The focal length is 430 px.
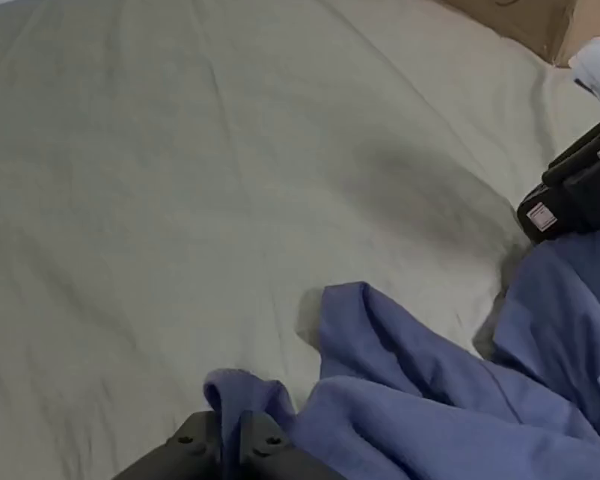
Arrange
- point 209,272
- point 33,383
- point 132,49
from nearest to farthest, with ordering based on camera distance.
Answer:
point 33,383
point 209,272
point 132,49

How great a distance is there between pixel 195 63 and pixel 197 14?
17.0cm

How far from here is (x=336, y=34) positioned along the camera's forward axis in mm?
531

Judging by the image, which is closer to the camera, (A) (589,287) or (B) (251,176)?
(A) (589,287)

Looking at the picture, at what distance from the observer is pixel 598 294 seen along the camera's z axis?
0.220 meters

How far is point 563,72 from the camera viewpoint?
608 millimetres

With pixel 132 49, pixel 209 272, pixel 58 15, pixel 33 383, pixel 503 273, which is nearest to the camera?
pixel 33 383

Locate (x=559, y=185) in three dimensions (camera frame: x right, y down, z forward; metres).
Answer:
(0.175, -0.035, 0.254)

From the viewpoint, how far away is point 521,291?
9.87 inches

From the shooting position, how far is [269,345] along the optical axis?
227mm

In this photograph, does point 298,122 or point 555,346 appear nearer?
point 555,346

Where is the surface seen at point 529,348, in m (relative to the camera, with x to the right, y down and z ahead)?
(0.136, 0.062, 0.225)

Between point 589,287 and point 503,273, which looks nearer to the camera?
point 589,287

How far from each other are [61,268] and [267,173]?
164mm

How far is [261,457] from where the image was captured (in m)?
0.079

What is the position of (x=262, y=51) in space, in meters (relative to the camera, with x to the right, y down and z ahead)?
(-0.039, -0.220, 0.466)

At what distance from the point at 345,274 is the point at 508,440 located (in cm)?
13.8

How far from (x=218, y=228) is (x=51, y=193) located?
13.2 centimetres

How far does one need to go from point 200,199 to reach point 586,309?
261mm

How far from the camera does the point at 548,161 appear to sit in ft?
1.280

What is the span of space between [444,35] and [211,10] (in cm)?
36.0

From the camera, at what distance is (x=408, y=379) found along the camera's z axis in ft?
0.709

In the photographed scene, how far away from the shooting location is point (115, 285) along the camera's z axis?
23.6cm
